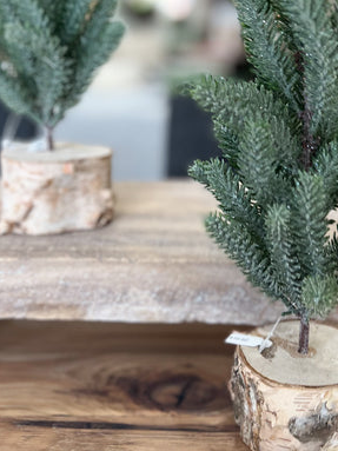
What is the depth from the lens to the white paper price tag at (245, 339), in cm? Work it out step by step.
Edge pixels: (225, 338), (271, 345)
True span across the line of sight ≈ 3.8 cm
Span in the image = √((271 - 225)² + (345 - 338)²) = 47 px
Focal length ≈ 670 px
Depth = focal length · true span / span in the image = 670 · 3.8 / 47 = 54.2 cm
